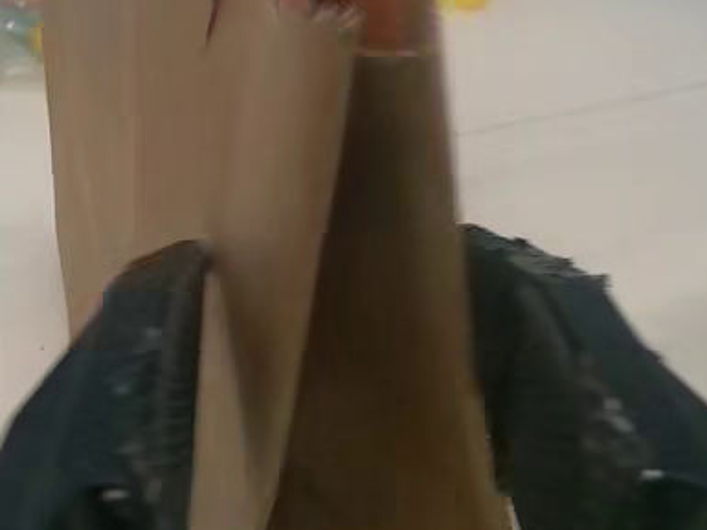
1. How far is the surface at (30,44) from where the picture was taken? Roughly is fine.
about 16 in
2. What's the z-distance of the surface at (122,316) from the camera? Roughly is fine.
about 3 in
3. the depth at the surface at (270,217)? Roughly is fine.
about 3 in
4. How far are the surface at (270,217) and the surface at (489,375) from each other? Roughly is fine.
about 1 in
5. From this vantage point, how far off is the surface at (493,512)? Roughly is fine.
about 3 in
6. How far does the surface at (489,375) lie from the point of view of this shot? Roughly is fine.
about 3 in
